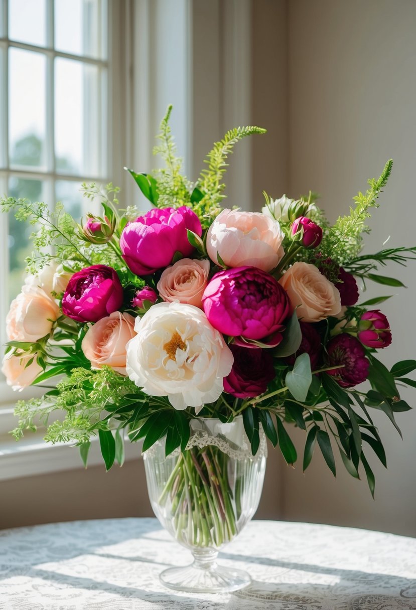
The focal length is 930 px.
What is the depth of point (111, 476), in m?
1.765
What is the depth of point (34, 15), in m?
1.791
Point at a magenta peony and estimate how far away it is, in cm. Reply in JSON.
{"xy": [246, 303], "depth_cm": 104.7}
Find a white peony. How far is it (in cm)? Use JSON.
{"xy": [178, 356], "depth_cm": 105.0}
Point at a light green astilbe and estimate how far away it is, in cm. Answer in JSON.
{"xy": [354, 222], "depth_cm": 119.0}
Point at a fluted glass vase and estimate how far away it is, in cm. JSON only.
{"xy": [205, 499], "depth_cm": 123.2}
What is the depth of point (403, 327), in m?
1.781
